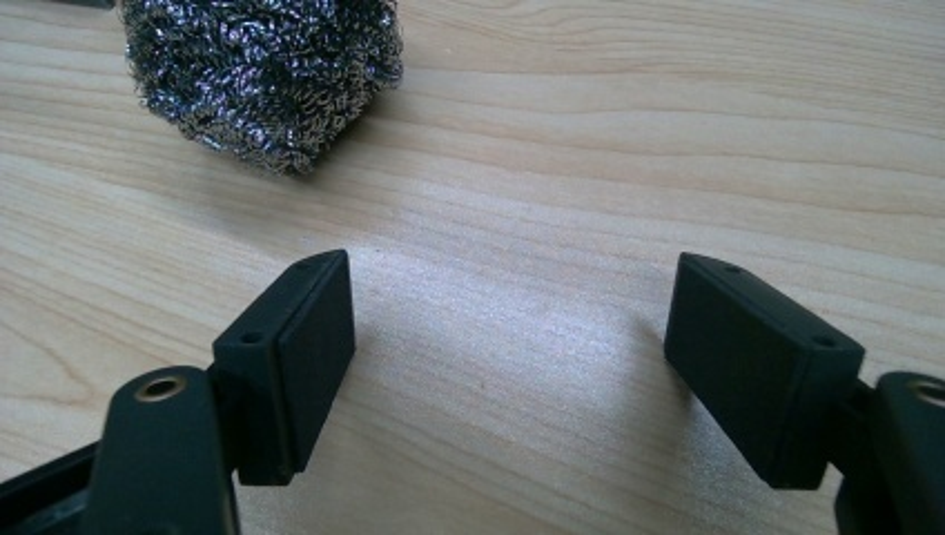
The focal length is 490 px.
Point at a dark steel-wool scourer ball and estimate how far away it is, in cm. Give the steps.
Location: (261, 72)
Edges: (137, 86), (395, 86)
Apparent span = 395 - 137 = 258 px
True span ~ 5.6 cm
Depth = focal length * true span / apparent span = 490 * 5.6 / 258 = 10.6 cm
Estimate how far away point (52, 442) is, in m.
0.09
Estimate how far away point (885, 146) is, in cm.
13.3
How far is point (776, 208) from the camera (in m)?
0.12
